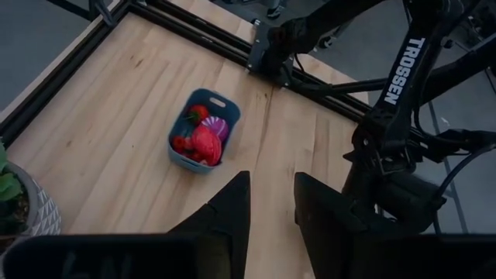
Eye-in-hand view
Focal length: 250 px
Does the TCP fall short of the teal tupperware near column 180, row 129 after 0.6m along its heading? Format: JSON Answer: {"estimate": false}
